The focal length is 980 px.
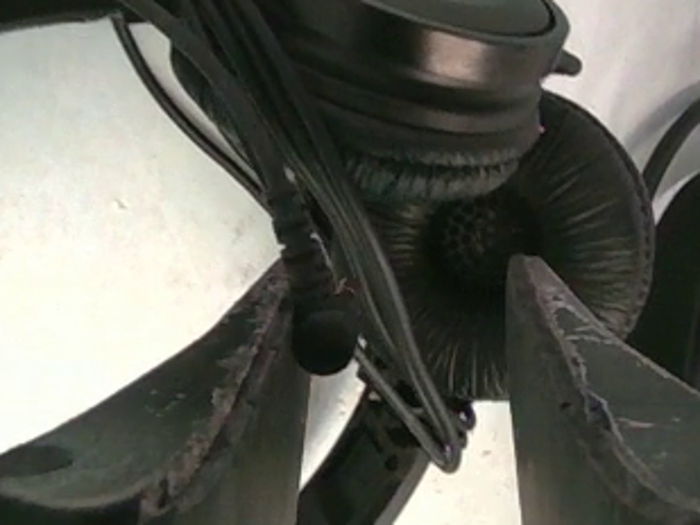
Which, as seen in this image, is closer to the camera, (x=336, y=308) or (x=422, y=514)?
(x=336, y=308)

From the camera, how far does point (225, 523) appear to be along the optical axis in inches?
3.39

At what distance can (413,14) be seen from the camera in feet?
0.48

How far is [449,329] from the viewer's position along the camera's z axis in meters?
0.20

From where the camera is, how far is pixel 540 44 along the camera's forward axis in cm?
16.2

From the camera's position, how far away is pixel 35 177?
185 mm

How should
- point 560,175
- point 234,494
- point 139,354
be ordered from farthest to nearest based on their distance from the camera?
1. point 139,354
2. point 560,175
3. point 234,494

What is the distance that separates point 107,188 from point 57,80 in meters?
0.02

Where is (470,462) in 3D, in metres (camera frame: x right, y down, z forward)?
(0.036, 0.058, 0.292)

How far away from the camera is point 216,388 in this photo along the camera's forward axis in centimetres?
9.7

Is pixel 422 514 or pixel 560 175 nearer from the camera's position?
pixel 560 175

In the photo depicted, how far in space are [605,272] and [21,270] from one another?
0.368ft

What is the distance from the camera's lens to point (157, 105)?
0.641 ft

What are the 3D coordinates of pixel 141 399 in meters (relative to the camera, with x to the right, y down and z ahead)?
(-0.019, 0.013, 0.095)

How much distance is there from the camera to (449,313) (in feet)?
0.65

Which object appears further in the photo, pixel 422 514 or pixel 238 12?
pixel 422 514

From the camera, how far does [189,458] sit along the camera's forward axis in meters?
0.08

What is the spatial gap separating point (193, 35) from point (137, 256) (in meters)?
0.07

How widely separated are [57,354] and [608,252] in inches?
4.34

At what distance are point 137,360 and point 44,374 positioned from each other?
2.0 centimetres

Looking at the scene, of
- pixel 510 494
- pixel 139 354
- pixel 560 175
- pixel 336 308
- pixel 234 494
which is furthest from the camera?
pixel 510 494

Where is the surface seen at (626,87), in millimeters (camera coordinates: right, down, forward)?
(85, -54, 290)
